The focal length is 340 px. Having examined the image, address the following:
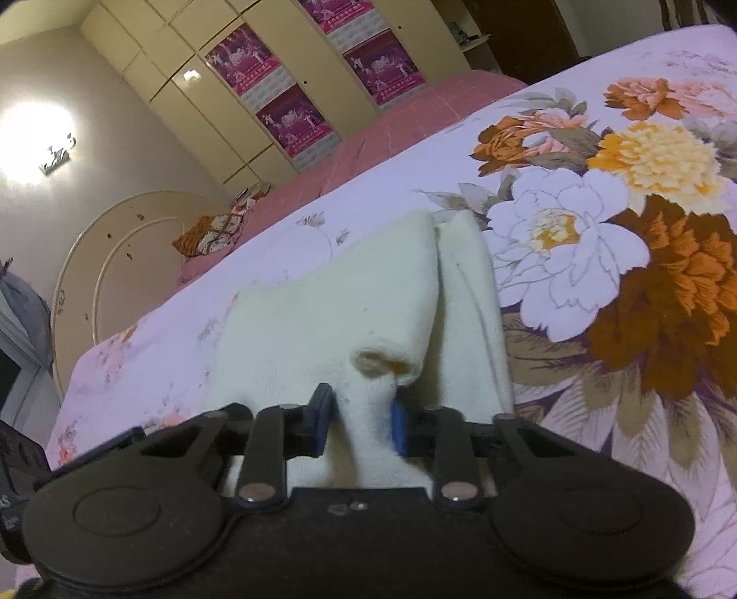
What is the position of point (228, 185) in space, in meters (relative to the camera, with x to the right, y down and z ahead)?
(-1.072, -1.049, 2.488)

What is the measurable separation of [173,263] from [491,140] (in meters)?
1.91

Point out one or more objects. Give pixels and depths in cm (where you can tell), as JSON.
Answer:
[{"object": "patterned cushion", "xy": [212, 233], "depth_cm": 186.1}, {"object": "garment", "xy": [332, 314]}, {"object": "wardrobe", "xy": [277, 92], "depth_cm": 202.4}]

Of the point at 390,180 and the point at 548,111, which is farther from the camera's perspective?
the point at 390,180

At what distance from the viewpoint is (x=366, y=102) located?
6.914ft

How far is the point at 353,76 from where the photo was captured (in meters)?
1.97

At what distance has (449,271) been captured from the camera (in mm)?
185

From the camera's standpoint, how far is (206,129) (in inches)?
84.74

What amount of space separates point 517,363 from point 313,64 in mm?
2496

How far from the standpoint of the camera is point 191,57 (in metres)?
1.74

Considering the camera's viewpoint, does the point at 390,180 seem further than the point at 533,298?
Yes

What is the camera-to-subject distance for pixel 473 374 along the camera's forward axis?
0.14 meters

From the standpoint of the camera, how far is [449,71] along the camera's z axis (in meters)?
1.93

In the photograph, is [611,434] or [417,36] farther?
[417,36]

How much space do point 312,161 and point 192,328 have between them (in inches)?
90.09

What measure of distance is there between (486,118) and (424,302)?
310mm

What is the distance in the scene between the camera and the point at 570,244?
0.588 ft

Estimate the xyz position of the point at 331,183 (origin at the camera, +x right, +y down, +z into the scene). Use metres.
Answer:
(-0.127, -0.543, 1.342)
